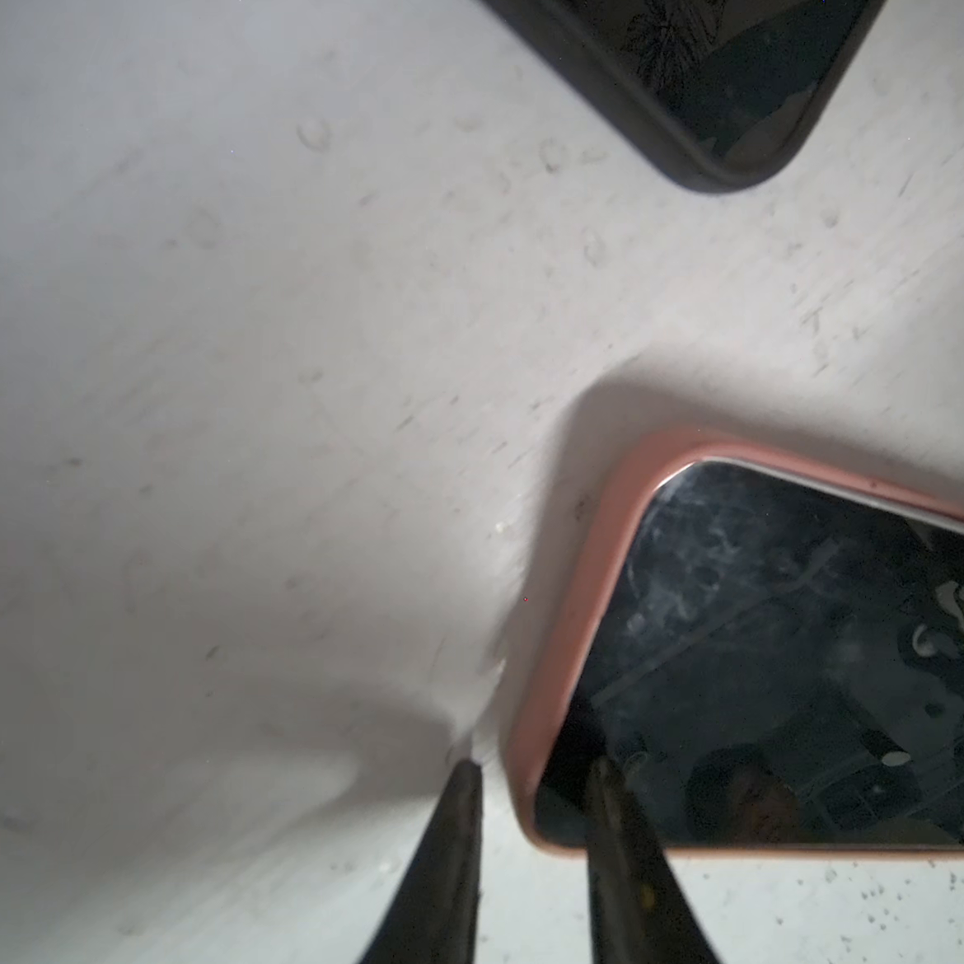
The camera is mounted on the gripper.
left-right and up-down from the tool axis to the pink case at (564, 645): right: 6 mm; up: 24 mm
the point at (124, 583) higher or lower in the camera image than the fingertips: higher
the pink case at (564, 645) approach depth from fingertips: 6 mm
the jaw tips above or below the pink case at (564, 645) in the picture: below
